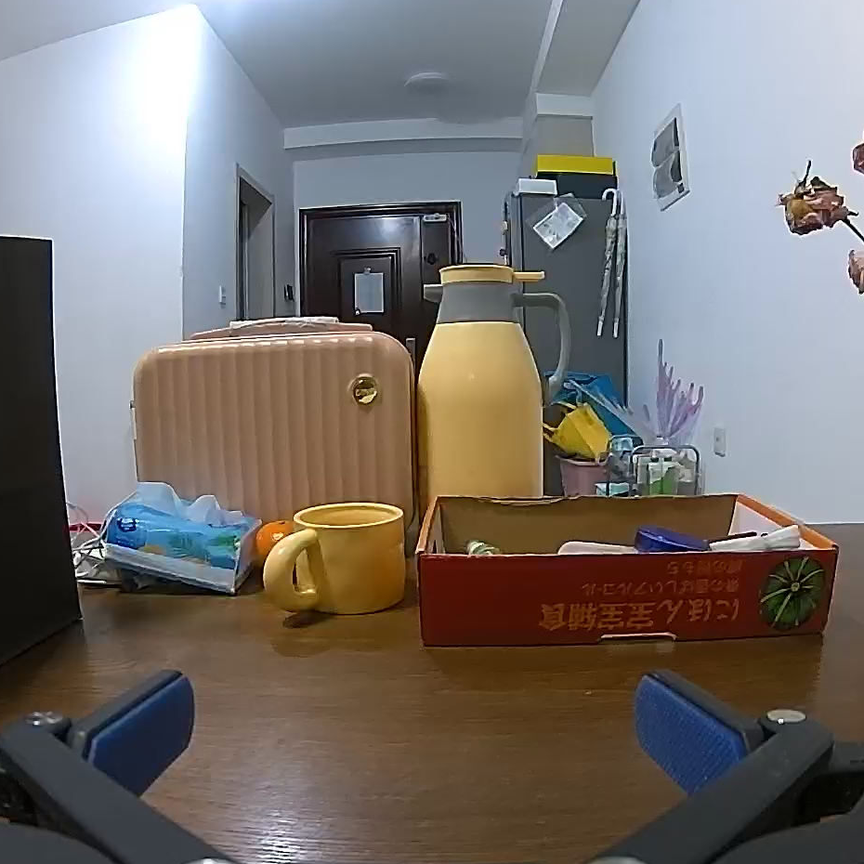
Input: Which side of the image would the yellow thermos jug @ x=483, y=395 move toward on its way to the pink case @ x=256, y=420, the left or the right?
Output: Left.
Input: Considering only the vertical axis of the image, is the orange cardboard box @ x=524, y=596 down or up from the yellow thermos jug @ x=483, y=395?
Output: Down.
Input: I'm trying to figure out the layout here. Is the orange cardboard box @ x=524, y=596 on the left or the right of the pink case @ x=256, y=420 in the photo?
Output: Right.
Input: Would carrying the orange cardboard box @ x=524, y=596 to the yellow thermos jug @ x=483, y=395 move it farther from the camera or closer to the camera?
Output: Farther.
Input: Is the yellow thermos jug @ x=483, y=395 narrow enough to fit in the gripper, which opens to 8.5in? Reply YES or NO.
Output: YES.
Input: can you tell me if the pink case @ x=256, y=420 is down or up from the orange cardboard box @ x=524, y=596 in the picture?
Output: Up.
Input: If the orange cardboard box @ x=524, y=596 were pushed to the pink case @ x=256, y=420, would it move closer to the viewer or farther from the viewer?
Output: Farther.
